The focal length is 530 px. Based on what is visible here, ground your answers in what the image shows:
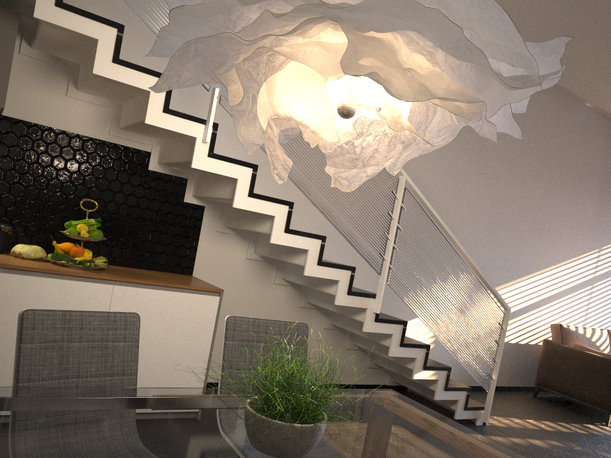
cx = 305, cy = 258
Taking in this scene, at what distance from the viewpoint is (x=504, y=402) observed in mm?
5647

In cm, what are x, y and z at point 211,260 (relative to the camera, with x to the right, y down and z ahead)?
(-72, 2, 407)

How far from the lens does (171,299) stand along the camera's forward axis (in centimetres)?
330

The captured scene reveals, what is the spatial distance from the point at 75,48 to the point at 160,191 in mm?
1071

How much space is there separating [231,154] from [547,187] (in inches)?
158

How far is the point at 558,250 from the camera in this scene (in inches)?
254

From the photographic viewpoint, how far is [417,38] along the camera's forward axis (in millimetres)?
1273

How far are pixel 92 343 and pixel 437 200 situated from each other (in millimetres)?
4060

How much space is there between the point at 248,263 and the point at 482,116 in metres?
3.00

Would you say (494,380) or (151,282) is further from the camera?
(494,380)

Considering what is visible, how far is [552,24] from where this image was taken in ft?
14.2

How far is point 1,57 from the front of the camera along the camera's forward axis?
9.46ft

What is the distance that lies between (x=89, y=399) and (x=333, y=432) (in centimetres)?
76

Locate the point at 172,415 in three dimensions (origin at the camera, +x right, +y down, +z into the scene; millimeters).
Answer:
(-400, 472, 1585)

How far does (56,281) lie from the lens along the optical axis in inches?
116

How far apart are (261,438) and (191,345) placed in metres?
2.10

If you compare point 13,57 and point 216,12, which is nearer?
point 216,12

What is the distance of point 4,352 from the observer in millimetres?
2847

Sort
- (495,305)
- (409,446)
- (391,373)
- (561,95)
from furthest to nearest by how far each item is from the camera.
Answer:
(561,95)
(391,373)
(495,305)
(409,446)

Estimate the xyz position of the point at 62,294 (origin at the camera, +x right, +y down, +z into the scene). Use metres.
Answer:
(-1.36, 0.21, 2.96)

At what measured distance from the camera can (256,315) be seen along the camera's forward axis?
4.34 metres

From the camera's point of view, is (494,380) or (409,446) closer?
(409,446)

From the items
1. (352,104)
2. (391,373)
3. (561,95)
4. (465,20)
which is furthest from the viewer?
(561,95)
